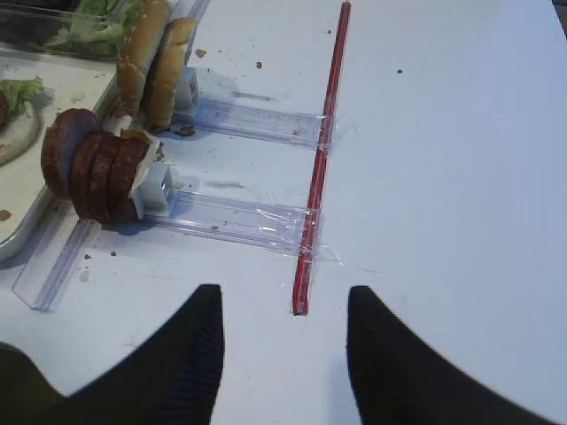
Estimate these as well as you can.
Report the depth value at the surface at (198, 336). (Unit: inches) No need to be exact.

Estimated at 4 in.

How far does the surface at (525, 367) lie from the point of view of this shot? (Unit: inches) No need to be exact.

Depth: 11 in.

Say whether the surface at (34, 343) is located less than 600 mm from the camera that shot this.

Yes

